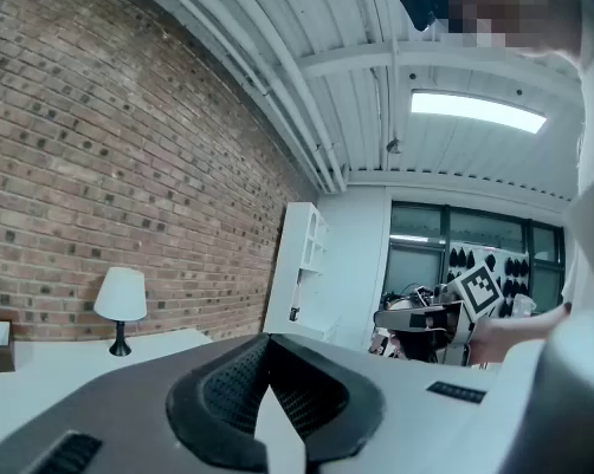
[request] Which sits closer to the camera, pixel [334, 312] or pixel [411, 218], in this frame?
[reply] Pixel [334, 312].
[request] How far is pixel [404, 290] from me, looking through this camera in feet?
[reply] Around 8.3 ft.
[request] How far apart, point to point, are pixel [334, 312] and pixel [260, 218] in feet?
[reply] Around 5.7 ft.
[request] Between pixel [418, 244] and pixel [253, 91], which is further from where the shot was taken?
[reply] Pixel [418, 244].
